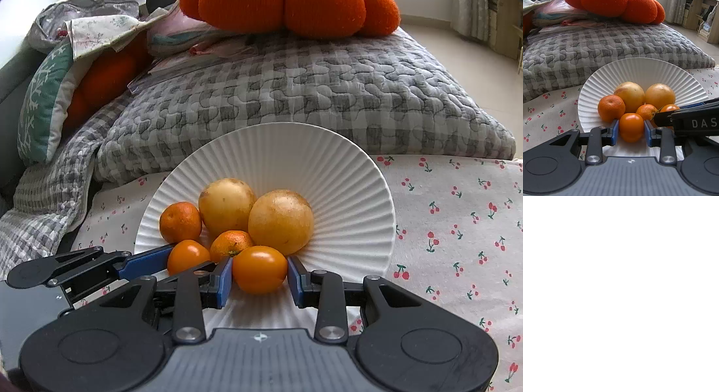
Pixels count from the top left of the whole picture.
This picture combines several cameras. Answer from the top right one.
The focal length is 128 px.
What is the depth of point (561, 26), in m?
0.324
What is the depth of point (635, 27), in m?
0.332
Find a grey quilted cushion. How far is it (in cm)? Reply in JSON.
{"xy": [609, 47], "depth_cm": 25.6}
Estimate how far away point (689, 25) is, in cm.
188.8
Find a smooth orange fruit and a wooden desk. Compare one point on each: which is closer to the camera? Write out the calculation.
Smooth orange fruit: at (631, 127), depth ≈ 14.6 cm
Wooden desk: at (717, 24), depth ≈ 133.3 cm
Depths: 14.6 < 133.3
Answer: smooth orange fruit
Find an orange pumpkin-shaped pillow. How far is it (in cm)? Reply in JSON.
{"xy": [614, 0], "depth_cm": 26.1}
